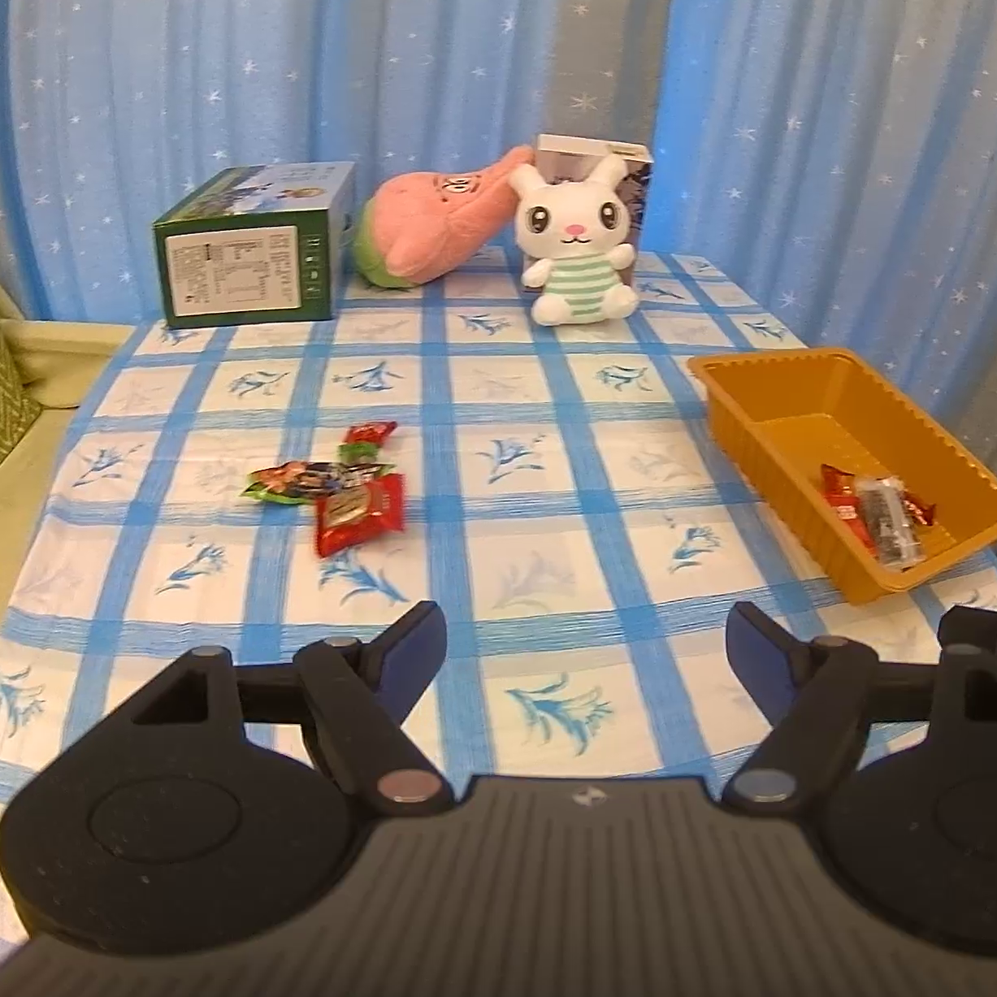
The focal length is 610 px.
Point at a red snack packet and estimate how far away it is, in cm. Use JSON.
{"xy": [349, 518], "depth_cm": 37.2}
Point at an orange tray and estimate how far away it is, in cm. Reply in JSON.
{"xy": [787, 415], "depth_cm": 58.8}
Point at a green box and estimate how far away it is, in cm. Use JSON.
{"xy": [254, 242], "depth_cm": 52.9}
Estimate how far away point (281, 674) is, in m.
0.086
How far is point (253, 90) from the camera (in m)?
0.708
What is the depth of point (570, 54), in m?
0.693
